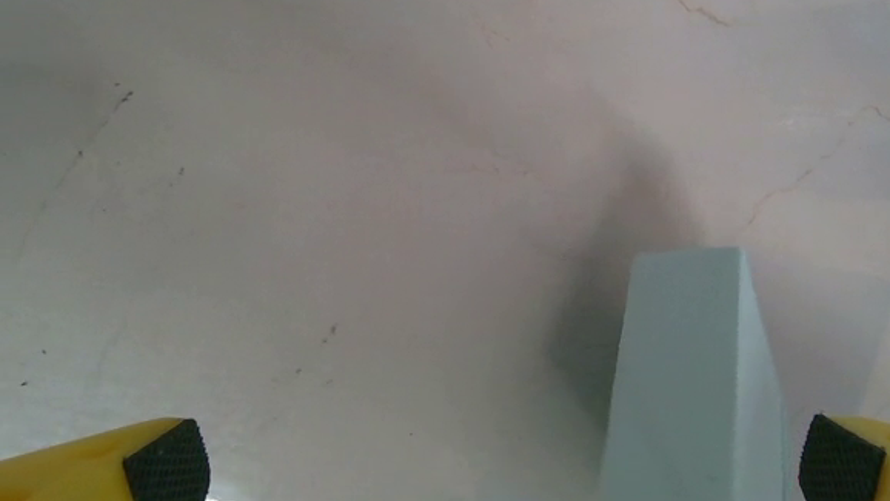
In the camera's picture, would you move the gripper up or down to point at the thin crack at (705, 14)?
up

How far do the fingertips need to slide left or right to match up with the thin crack at (705, 14)? Roughly is fine.
97 millimetres right

Along the direction of approach, how far does the thin crack at (705, 14) lie ahead of the tips? Roughly is fine.
230 millimetres

